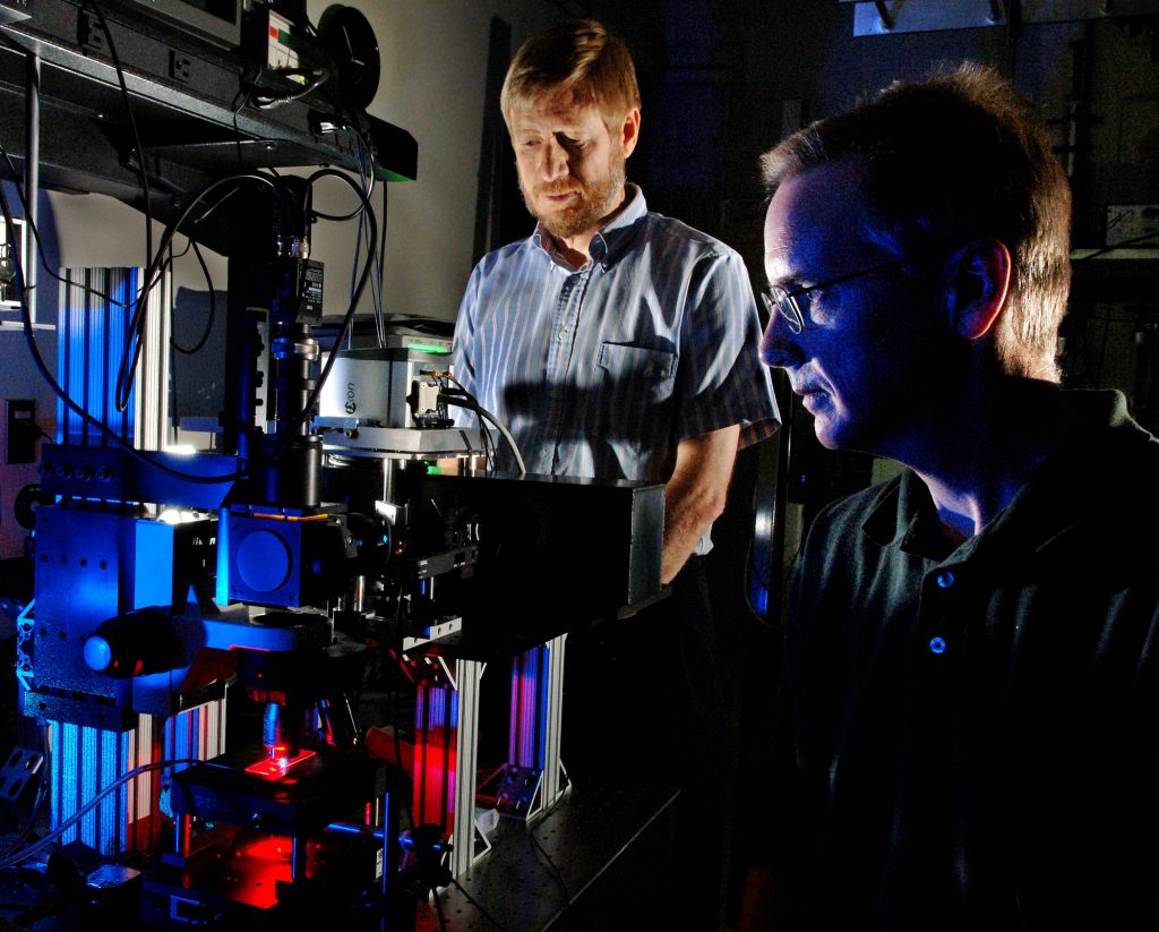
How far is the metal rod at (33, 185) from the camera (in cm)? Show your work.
Endpoints: (34, 53), (29, 308)
Physical size ≈ 33.6 cm
Size in the image = √((34 - 29)² + (308 - 53)²) = 255 px
Focal length ≈ 940 px
Depth = focal length · physical size / size in the image = 940 · 33.6 / 255 = 123.9 cm
